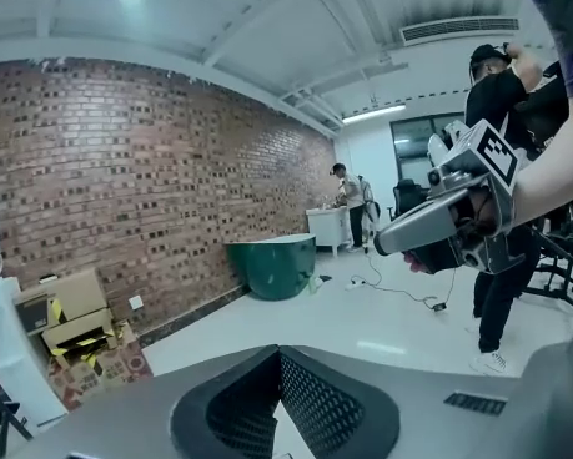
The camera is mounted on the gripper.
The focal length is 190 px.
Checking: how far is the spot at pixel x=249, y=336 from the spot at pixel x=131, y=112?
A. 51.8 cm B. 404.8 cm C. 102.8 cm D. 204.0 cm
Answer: D
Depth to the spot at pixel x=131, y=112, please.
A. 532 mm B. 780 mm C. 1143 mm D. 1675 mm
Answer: C
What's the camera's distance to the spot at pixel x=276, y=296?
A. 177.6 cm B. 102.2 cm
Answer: A
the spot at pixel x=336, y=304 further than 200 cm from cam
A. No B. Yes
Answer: A
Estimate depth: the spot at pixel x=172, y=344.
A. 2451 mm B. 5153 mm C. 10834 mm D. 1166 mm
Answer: D
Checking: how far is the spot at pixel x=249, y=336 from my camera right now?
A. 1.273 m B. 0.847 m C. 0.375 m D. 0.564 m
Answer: A
